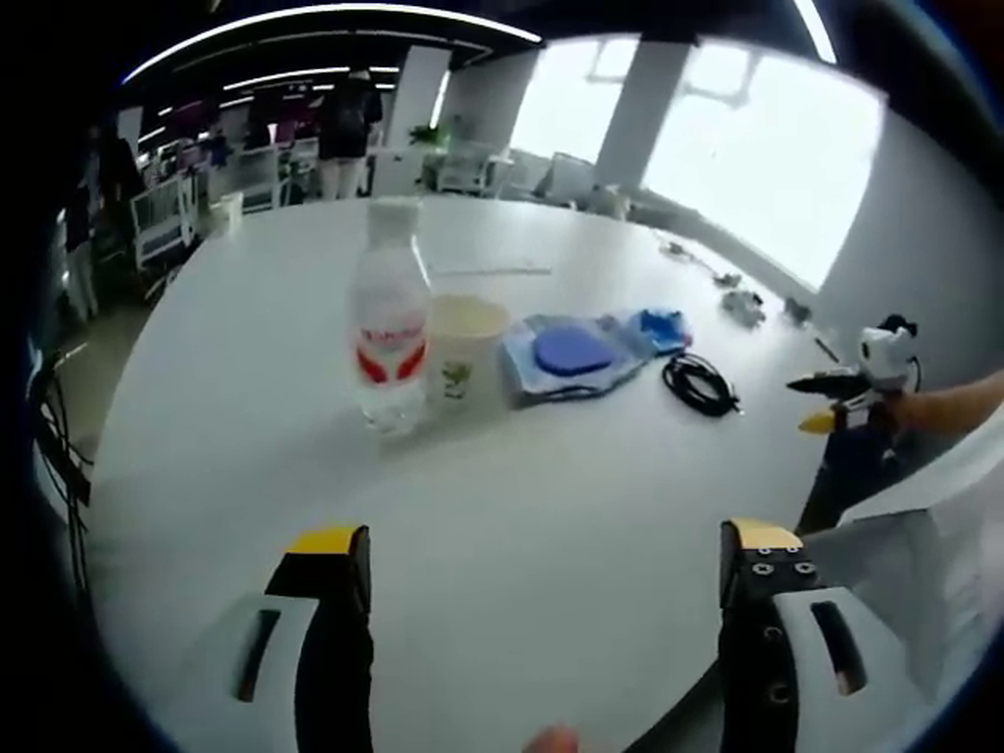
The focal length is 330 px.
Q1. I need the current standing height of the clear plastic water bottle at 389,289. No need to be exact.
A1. 17 centimetres

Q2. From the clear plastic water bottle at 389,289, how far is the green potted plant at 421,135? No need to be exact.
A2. 365 centimetres

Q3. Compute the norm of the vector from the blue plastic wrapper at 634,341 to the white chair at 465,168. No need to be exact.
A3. 312 centimetres

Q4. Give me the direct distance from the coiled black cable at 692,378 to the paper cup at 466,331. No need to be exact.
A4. 34 centimetres

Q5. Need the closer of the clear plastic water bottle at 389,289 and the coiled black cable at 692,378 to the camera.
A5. the clear plastic water bottle

